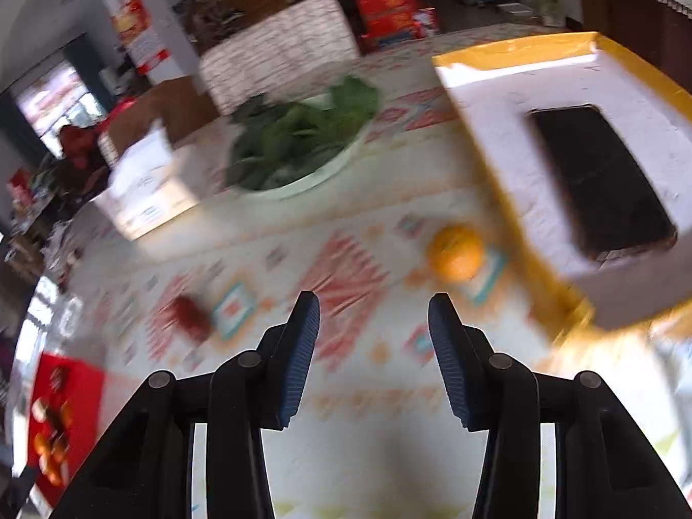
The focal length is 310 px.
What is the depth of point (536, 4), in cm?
212.7
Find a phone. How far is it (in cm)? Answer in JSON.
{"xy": [621, 218], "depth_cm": 15.4}
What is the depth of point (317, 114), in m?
0.273
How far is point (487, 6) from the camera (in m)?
2.749
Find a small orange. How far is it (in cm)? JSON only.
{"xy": [457, 248], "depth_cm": 16.9}
